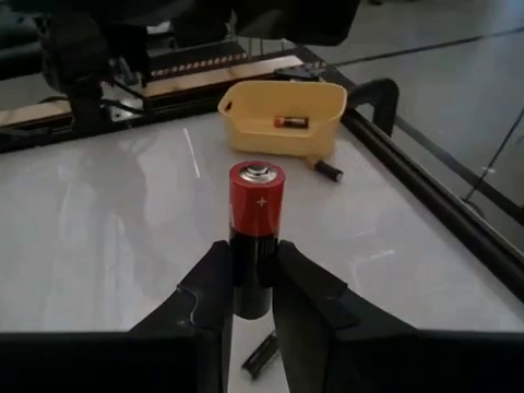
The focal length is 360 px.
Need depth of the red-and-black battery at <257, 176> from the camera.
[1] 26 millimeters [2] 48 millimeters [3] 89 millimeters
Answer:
[3]
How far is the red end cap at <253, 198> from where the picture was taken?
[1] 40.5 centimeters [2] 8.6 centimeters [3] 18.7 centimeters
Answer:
[2]
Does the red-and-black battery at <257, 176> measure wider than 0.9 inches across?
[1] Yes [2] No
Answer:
[2]
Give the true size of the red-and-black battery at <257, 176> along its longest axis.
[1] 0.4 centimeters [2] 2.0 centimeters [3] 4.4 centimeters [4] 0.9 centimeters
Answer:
[3]
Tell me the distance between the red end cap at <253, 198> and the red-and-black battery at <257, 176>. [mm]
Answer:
6 millimeters
